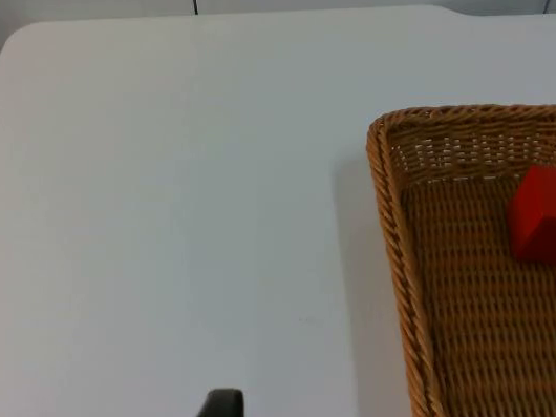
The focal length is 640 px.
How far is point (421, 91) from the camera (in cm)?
64.4
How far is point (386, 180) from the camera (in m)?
0.472
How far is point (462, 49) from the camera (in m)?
0.687
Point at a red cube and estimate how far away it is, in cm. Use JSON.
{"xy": [551, 215], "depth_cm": 44.1}
